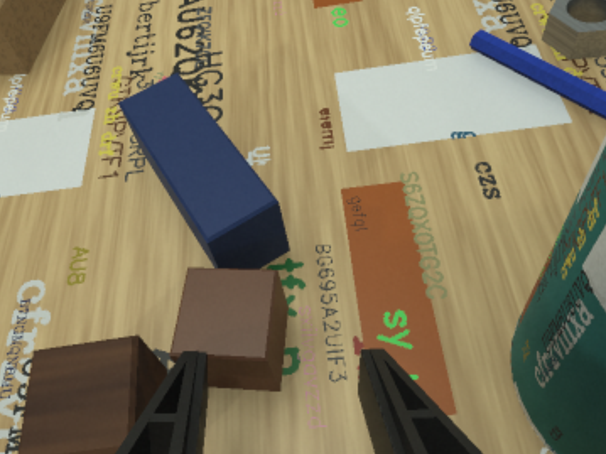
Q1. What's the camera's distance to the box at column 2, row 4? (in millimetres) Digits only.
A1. 243

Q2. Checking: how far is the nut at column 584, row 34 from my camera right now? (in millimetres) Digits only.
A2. 224

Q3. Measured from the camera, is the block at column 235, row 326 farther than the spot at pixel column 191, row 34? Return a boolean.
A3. False

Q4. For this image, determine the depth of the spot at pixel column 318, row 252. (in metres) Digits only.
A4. 0.199

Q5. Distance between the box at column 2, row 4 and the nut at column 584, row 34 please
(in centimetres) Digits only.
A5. 23.9

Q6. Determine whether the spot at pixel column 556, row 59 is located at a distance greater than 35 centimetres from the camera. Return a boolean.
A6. False

